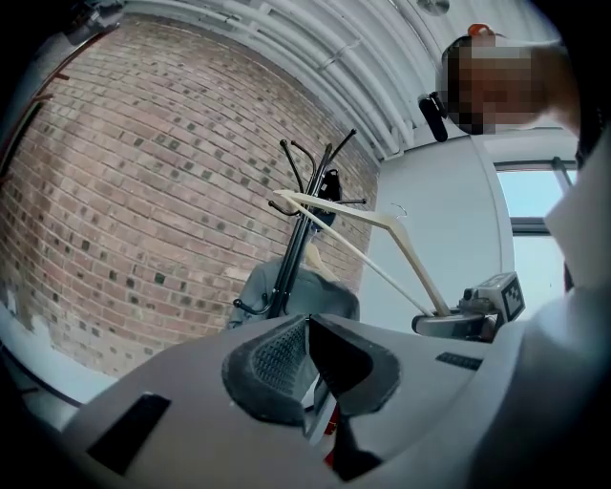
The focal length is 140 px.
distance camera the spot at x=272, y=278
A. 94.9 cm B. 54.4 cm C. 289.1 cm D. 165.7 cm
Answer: B.
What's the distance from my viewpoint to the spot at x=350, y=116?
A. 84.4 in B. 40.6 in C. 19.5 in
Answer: B.
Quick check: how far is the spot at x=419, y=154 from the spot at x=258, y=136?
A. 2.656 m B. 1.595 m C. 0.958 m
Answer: B.
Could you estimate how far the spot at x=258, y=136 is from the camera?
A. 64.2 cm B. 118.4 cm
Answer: A.
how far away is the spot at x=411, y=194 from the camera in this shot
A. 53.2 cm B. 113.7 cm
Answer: B.
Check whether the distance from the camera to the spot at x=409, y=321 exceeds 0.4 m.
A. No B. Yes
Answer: B.
